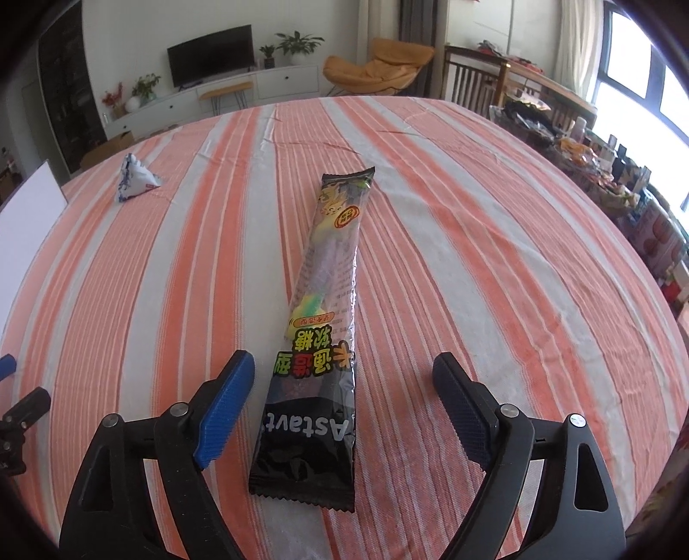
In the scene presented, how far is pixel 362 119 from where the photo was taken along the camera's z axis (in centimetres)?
33.0

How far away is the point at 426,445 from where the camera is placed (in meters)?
0.094

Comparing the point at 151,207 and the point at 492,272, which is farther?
the point at 151,207

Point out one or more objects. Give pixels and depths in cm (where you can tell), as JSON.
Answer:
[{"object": "cluttered side table", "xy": [603, 172]}, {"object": "long black snack pack", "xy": [321, 318], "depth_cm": 12.1}]

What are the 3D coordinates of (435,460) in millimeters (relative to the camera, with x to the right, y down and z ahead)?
(40, 75, 90)

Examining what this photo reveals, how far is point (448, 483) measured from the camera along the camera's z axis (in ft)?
0.270

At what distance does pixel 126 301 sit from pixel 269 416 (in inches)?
5.28

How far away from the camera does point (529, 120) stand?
1.598ft

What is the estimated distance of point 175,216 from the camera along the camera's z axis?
19.4 centimetres

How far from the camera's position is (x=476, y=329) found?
0.421 feet

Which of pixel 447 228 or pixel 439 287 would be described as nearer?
pixel 439 287

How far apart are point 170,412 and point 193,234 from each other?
148 mm

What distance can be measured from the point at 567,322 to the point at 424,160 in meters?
0.206

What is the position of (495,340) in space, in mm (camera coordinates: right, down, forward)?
(83, 30, 124)

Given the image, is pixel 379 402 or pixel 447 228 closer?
pixel 379 402

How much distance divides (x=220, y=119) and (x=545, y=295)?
522 millimetres

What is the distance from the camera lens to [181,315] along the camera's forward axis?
13.4 cm

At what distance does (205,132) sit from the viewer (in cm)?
33.4
